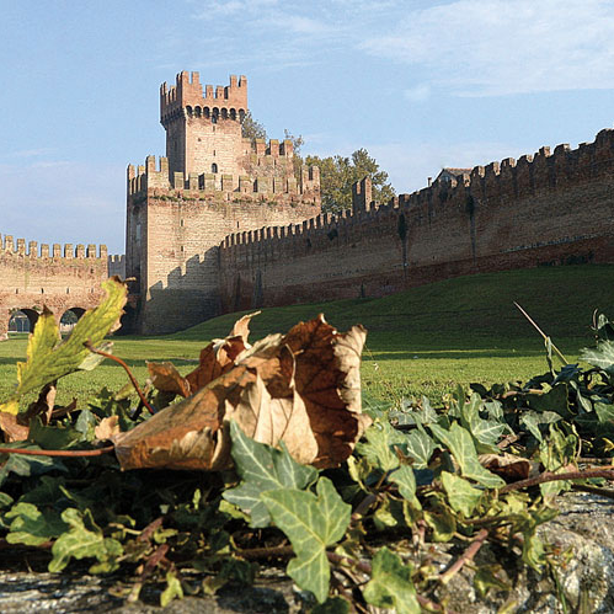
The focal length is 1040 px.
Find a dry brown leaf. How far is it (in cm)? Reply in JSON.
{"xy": [260, 401], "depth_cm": 53.6}
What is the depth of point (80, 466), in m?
0.549
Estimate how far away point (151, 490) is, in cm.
54.3
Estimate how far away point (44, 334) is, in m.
0.550
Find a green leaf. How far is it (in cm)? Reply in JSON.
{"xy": [67, 351], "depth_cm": 54.8}
